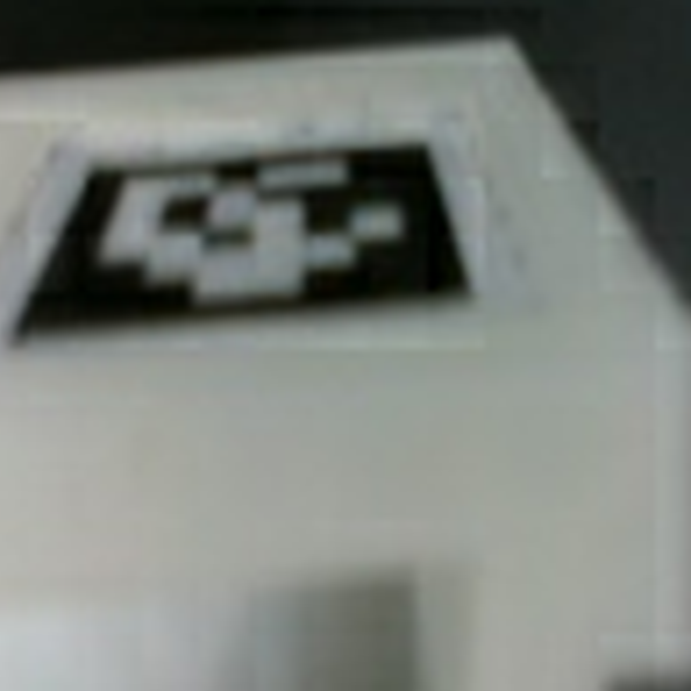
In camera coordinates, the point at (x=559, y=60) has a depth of 13 centimetres.
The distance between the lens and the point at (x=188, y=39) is 12 centimetres.
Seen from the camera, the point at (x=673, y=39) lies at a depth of 13 centimetres.
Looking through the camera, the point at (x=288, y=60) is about 12 centimetres away.
